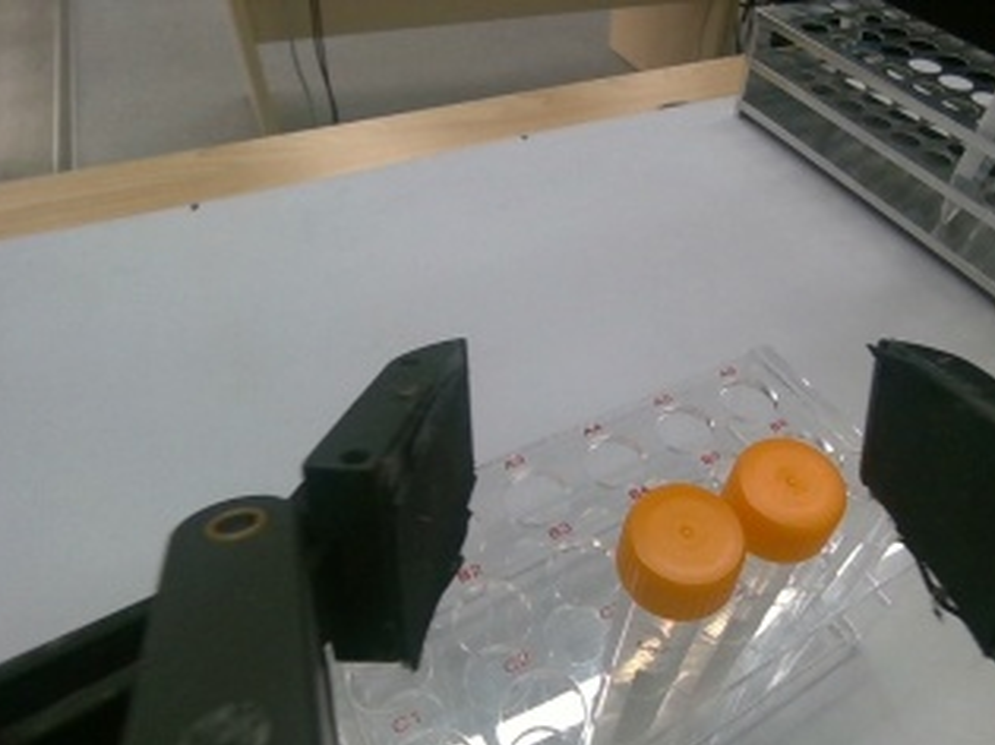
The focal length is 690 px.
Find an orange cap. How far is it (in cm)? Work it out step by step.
Pixel: (680, 541)
Edges: (662, 617), (699, 486)
Apparent size = √((699 - 662)² + (617 - 486)²) = 136 px
Physical size ≈ 2.2 cm
Depth = focal length × physical size / apparent size = 690 × 2.2 / 136 = 11.2 cm
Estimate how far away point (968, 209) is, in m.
0.36
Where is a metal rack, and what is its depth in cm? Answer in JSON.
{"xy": [867, 86], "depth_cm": 41.9}
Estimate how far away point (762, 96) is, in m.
0.47
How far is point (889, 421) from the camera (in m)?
0.10
